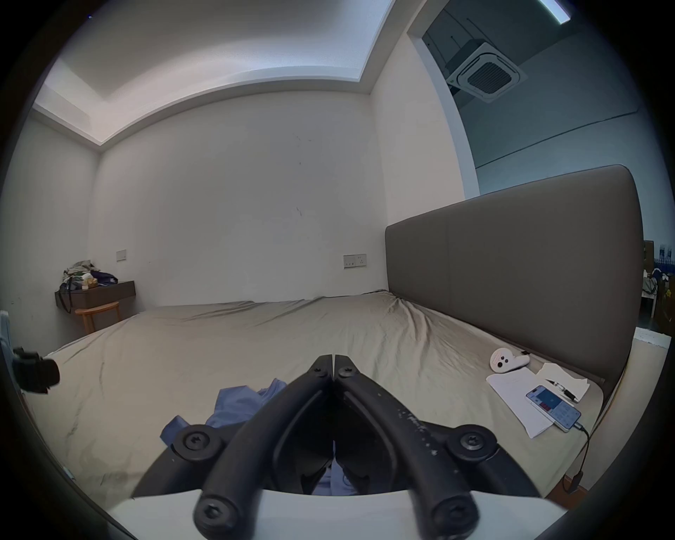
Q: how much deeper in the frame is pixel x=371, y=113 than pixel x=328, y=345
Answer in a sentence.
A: Pixel x=371, y=113 is 0.76 m farther back.
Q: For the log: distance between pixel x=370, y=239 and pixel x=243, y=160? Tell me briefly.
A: Close to 1.19 m.
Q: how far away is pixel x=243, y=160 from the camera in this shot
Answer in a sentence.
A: I'd estimate 1.31 m.
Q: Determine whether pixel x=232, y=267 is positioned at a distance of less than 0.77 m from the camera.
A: No.
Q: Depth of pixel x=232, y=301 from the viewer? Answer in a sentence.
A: The camera is 1.38 m from pixel x=232, y=301.
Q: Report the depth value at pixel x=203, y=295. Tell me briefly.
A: Roughly 1.34 m from the viewpoint.
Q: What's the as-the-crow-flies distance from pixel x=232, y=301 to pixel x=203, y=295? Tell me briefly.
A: 0.26 m
